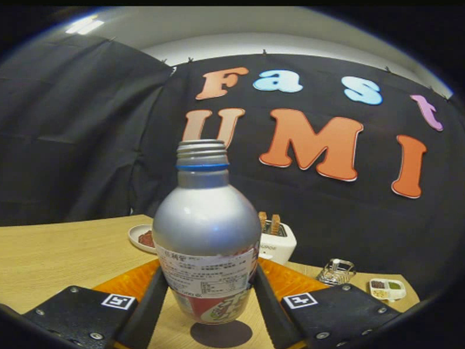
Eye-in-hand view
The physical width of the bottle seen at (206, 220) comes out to 2.4 inches.
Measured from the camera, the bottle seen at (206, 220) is 3.7 inches away.
